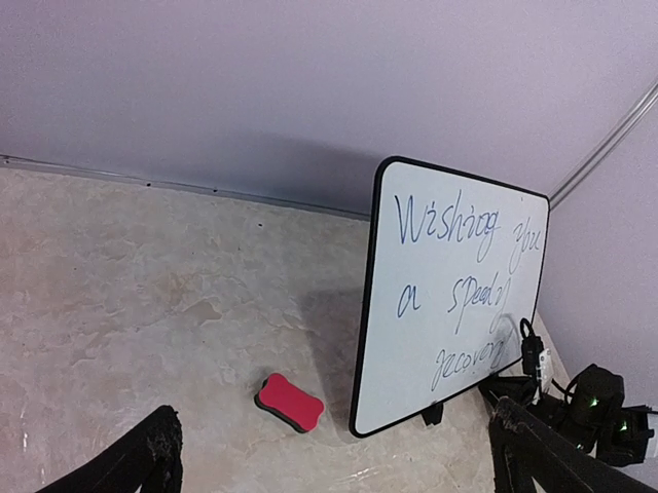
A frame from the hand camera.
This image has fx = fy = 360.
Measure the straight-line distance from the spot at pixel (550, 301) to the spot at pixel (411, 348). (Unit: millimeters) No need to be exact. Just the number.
661

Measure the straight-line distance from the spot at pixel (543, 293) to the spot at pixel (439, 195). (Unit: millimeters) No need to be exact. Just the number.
678

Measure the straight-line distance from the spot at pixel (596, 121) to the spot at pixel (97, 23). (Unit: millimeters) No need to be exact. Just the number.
932

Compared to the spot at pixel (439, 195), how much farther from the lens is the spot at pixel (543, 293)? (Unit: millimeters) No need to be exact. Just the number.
475

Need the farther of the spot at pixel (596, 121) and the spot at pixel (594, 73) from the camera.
spot at pixel (596, 121)

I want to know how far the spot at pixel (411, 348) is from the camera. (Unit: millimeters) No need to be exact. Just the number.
380

